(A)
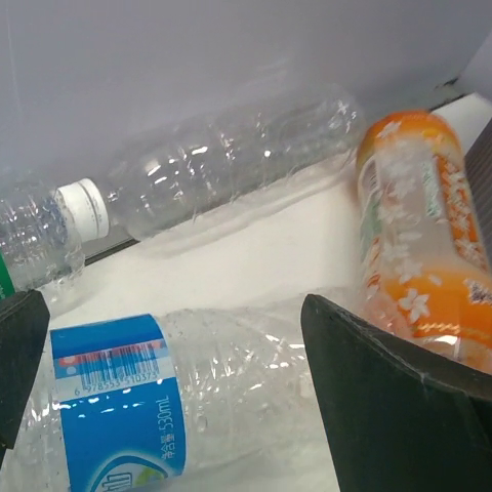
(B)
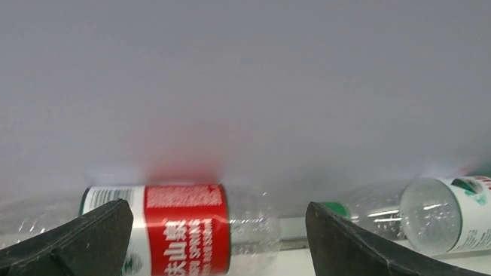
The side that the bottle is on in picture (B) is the right.
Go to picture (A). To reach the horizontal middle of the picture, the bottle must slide left.
